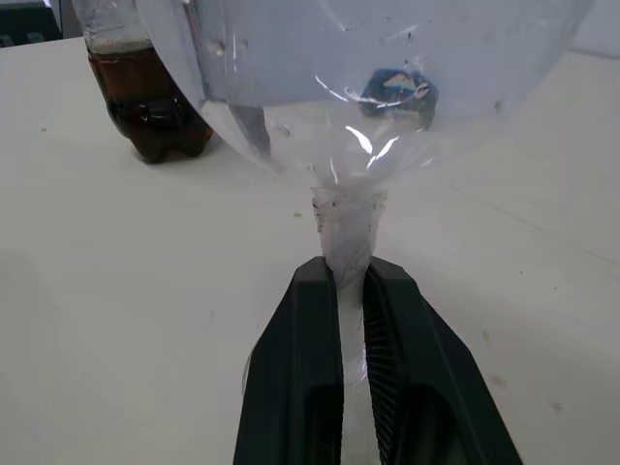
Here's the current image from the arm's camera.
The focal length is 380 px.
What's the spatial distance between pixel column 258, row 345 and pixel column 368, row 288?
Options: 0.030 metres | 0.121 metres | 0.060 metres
0.030 metres

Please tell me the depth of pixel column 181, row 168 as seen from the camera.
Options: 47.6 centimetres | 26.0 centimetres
26.0 centimetres

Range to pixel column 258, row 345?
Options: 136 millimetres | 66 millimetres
66 millimetres

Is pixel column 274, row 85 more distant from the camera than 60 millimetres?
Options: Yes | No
Yes

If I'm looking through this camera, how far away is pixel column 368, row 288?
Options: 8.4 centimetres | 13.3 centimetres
8.4 centimetres

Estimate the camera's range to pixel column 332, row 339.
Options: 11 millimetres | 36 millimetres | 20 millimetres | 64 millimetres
64 millimetres

